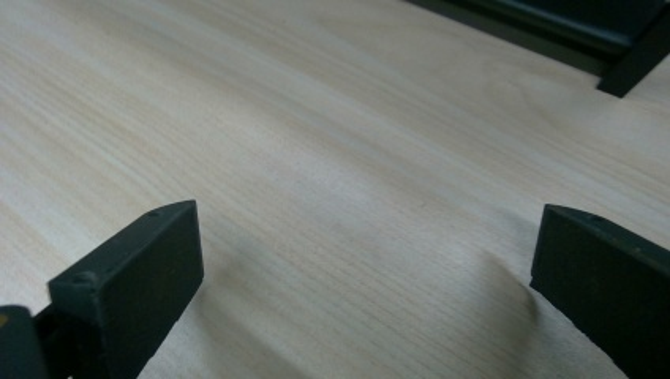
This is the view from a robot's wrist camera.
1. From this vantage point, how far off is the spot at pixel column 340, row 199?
~143 mm
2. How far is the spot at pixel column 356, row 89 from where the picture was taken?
~174 mm
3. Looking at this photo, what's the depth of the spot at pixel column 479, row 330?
~118 mm
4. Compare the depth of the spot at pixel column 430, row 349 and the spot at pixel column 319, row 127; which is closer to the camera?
The spot at pixel column 430, row 349
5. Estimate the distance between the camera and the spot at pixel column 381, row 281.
~126 mm
